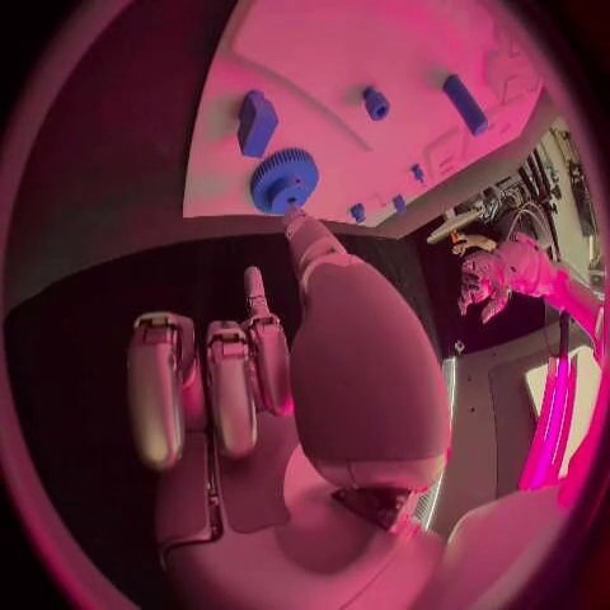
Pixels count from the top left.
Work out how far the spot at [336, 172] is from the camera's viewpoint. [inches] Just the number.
6
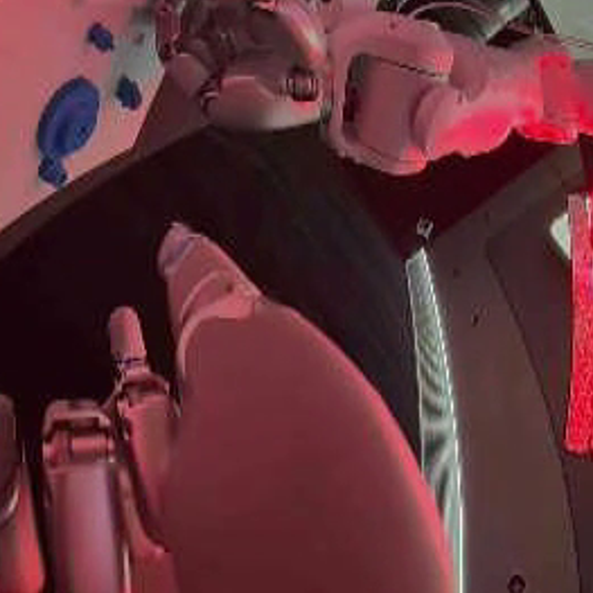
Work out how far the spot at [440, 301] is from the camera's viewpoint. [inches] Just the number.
88
